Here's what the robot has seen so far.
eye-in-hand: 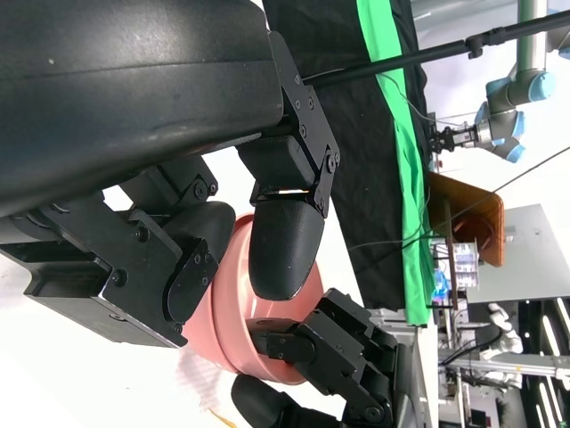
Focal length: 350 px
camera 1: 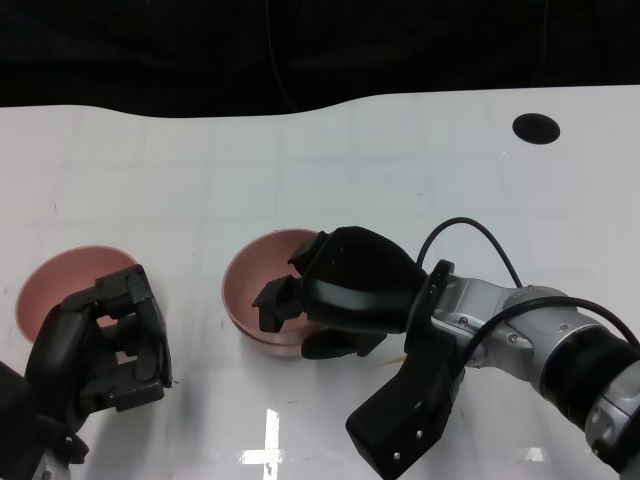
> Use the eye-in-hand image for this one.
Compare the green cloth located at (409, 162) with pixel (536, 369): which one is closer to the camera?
the green cloth located at (409, 162)
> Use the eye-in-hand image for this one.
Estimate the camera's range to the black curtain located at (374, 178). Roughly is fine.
883 mm
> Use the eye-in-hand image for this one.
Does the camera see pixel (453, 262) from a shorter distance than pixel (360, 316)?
no
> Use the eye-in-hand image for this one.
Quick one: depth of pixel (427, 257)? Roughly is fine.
1135 mm
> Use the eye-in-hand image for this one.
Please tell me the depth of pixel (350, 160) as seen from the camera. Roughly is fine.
866 mm
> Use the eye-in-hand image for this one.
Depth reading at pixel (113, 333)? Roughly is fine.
93 mm
